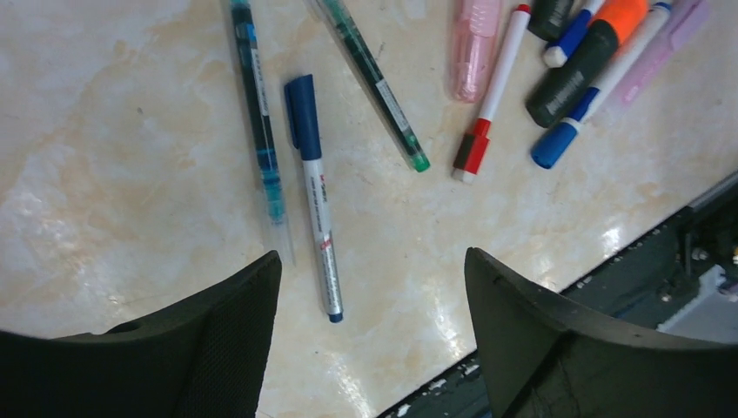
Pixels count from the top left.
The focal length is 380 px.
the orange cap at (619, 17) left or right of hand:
right
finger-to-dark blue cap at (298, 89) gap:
92 millimetres
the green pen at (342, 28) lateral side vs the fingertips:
left
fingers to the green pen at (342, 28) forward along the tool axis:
105 millimetres
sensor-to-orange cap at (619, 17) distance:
244 millimetres
